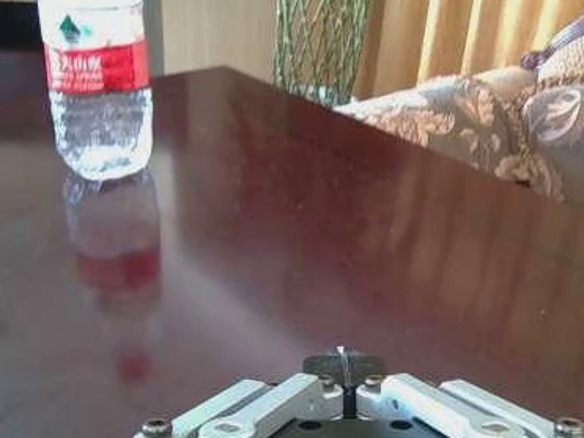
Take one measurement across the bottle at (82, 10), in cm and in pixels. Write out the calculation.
Actual span ≈ 6.2 cm
Opposite edges: (40, 15), (141, 5)
Span in pixels = √((141 - 40)² + (15 - 5)²) = 101 px
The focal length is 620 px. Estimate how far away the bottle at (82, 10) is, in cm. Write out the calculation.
Depth = focal length × actual span / span in pixels = 620 × 6.2 / 101 = 38.1 cm
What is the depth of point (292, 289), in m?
0.341
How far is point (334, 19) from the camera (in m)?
1.936
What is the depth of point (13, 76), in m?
2.213
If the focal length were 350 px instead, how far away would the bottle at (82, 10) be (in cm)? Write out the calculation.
Depth = focal length × actual span / span in pixels = 350 × 6.2 / 101 = 21.5 cm
